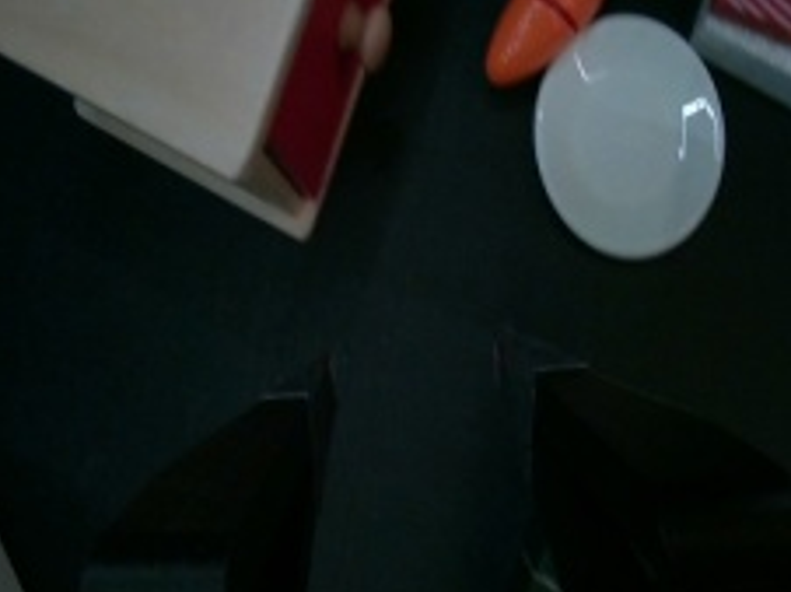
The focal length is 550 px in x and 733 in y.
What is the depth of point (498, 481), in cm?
30.4
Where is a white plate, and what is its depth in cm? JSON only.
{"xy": [628, 117], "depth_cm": 32.3}
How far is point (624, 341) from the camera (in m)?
0.309
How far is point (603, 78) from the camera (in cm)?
32.6
